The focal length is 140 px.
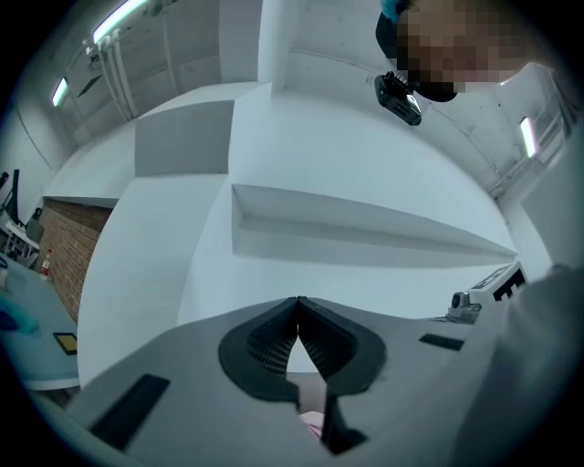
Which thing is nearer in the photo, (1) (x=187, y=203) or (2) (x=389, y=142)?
(1) (x=187, y=203)

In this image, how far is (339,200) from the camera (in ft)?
1.349

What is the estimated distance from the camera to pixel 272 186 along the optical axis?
37.9cm

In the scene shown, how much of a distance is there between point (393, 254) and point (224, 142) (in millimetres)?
726

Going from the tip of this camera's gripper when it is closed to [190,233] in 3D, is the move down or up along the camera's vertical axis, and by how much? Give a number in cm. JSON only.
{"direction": "up", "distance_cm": 5.0}

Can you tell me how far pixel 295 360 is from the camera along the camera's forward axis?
0.305 meters

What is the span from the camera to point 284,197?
0.419 metres

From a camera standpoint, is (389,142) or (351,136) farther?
(389,142)

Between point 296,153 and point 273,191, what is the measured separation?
19.1cm

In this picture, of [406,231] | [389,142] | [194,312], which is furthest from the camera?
[389,142]

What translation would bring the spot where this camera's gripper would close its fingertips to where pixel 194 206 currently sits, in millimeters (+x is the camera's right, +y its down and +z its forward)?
(-240, -113, 169)

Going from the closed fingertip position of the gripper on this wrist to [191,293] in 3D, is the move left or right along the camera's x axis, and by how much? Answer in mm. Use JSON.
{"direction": "left", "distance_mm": 199}

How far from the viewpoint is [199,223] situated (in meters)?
0.261

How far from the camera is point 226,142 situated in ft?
1.030

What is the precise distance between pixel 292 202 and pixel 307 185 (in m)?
0.075

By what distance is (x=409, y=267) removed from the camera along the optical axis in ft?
1.613

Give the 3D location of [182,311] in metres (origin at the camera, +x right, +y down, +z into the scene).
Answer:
(-0.196, 0.139, 0.181)

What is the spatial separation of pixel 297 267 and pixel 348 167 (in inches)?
16.05

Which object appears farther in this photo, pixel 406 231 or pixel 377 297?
pixel 406 231

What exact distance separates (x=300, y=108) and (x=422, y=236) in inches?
43.13

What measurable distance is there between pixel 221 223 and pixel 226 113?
0.302m

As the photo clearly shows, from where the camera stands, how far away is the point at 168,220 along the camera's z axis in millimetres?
254

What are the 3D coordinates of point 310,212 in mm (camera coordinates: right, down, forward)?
(57, -71, 480)

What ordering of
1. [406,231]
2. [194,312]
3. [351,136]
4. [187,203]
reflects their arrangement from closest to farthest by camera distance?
[194,312], [187,203], [406,231], [351,136]

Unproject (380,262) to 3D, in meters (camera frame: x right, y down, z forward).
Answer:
(0.340, 0.119, 0.487)

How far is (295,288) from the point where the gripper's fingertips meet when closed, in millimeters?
322

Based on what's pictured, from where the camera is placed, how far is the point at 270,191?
0.400 meters
